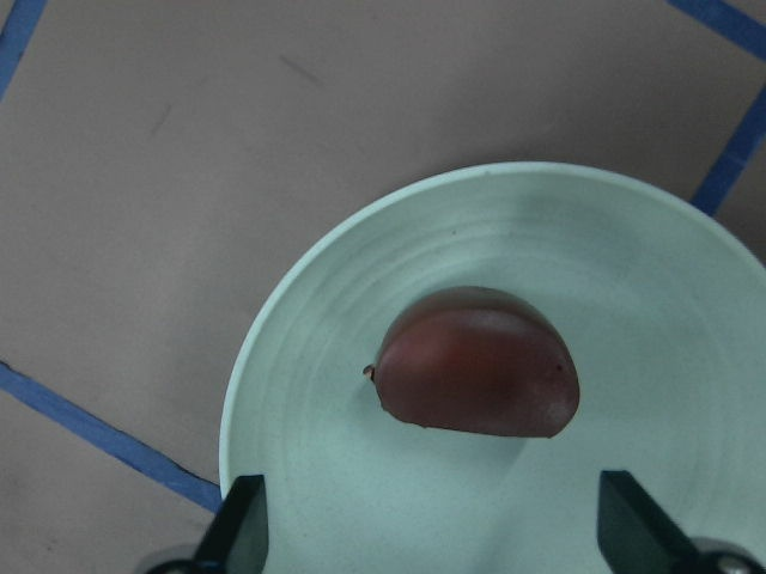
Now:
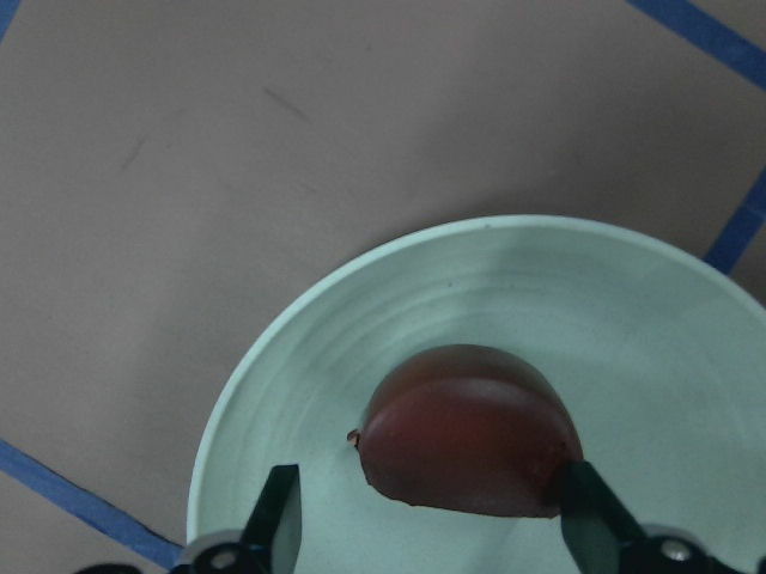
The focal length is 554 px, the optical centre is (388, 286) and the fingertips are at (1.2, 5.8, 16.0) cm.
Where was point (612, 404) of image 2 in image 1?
[605, 340]
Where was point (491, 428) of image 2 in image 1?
[494, 354]
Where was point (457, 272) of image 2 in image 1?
[461, 219]
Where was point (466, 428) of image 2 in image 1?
[471, 354]
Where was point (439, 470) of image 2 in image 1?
[448, 392]
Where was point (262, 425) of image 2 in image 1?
[285, 366]
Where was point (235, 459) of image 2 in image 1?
[260, 399]
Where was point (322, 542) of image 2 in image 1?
[341, 475]
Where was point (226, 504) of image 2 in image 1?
[254, 439]
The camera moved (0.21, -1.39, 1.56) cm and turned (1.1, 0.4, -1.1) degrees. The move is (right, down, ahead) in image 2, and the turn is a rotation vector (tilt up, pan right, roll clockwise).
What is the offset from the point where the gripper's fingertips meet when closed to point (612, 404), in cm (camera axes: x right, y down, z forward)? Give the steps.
Same point in image 1: (605, 340)
Lens distortion: small
Without the rotation = (605, 340) rotated by (-1.1, -0.4, 1.1) degrees = (600, 355)
Shift in y = 355 - 404 = -49 px
Pixels from centre = 355 - 286 = 69 px
Depth = (focal length * move down - pixels from centre * move ahead) / shift = (554 * (-1.39) - 69 * 1.56) / (-49) = (-770.06 - 107.64) / (-49) = -877.7 / (-49) = 17.9 cm
Right of the camera = (x - centre x) * depth / focal length = (612 - 388) * 17.9 / 554 = 7.2 cm
Down from the camera = (y - centre y) * depth / focal length = (404 - 286) * 17.9 / 554 = 3.8 cm
Offset = (right, down, depth) - fingertips = (7.2, 3.8, 17.9) - (1.2, 5.8, 16.0) = (6.0, -2.0, 1.9) cm
Is that point where the fingertips would close? no
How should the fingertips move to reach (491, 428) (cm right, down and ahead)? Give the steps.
Same point in image 1: (494, 354)
Lens distortion: small
Without the rotation = (494, 354) rotated by (-1.1, -0.4, 1.1) degrees = (489, 367)
Shift in y = 367 - 428 = -61 px
Pixels from centre = 367 - 286 = 81 px
Depth = (focal length * move down - pixels from centre * move ahead) / shift = (554 * (-1.39) - 81 * 1.56) / (-61) = (-770.06 - 126.36) / (-61) = -896.42 / (-61) = 14.7 cm
Right of the camera = (x - centre x) * depth / focal length = (491 - 388) * 14.7 / 554 = 2.7 cm
Down from the camera = (y - centre y) * depth / focal length = (428 - 286) * 14.7 / 554 = 3.8 cm
Offset = (right, down, depth) - fingertips = (2.7, 3.8, 14.7) - (1.2, 5.8, 16.0) = (1.5, -2.0, -1.3) cm
Is that point where the fingertips would close? no
